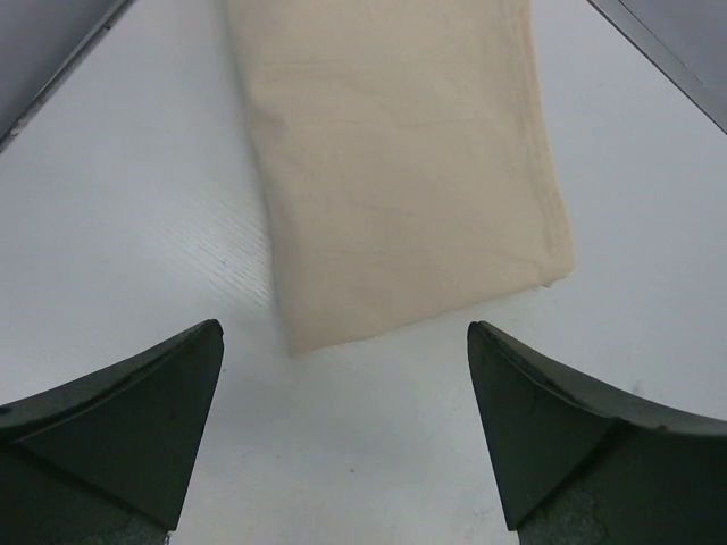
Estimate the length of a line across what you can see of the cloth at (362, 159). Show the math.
Real span ≈ 18.0 cm
Endpoints: (262, 177), (543, 128)
Span in the image = √((543 − 262)² + (177 − 128)²) = 285 px
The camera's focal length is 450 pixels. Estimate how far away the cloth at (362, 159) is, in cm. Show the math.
Depth = focal length × real span ÷ span in the image = 450 × 18.0 ÷ 285 = 28.4 cm
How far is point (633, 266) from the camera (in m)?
0.38
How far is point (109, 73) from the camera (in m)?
0.28
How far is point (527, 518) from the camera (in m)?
0.10
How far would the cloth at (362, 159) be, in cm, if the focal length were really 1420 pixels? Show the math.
Depth = focal length × real span ÷ span in the image = 1420 × 18.0 ÷ 285 = 89.7 cm
